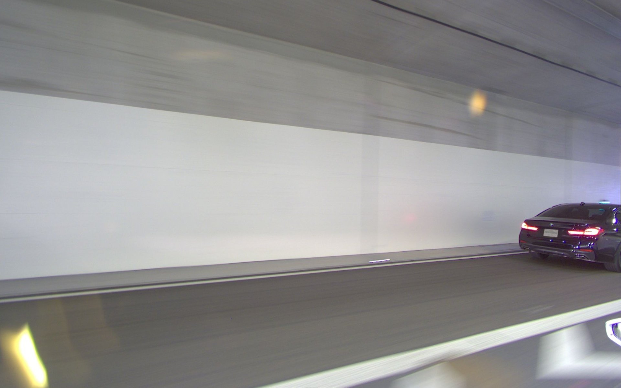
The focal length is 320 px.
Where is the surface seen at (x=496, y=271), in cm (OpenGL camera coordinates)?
(389, -154, -675)

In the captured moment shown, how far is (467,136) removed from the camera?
33.3ft

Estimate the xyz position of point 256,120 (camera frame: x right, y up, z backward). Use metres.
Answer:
(-1.25, 1.63, -7.09)

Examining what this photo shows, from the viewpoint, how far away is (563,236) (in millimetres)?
6634

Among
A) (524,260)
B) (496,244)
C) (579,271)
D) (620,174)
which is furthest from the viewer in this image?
(620,174)

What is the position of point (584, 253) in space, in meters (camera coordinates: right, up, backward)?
(5.54, -1.12, -6.48)

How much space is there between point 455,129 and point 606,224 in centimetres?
437

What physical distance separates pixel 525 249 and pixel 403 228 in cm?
284

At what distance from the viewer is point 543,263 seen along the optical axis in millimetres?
7706

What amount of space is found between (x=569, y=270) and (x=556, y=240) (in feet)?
2.75

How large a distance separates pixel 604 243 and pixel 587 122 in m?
9.48

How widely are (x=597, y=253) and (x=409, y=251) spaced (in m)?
3.97

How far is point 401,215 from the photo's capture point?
29.1ft

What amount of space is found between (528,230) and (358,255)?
3.91m

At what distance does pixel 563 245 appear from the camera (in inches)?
245

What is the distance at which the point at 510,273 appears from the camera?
6.63m

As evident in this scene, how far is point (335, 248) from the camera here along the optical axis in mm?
7963

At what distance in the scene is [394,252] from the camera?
28.5 feet

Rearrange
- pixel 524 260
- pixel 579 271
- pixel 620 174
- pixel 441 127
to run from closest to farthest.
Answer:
pixel 579 271
pixel 524 260
pixel 441 127
pixel 620 174

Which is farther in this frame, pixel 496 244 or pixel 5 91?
pixel 496 244

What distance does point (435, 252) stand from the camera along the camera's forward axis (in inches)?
345

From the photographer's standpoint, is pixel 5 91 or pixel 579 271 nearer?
pixel 5 91
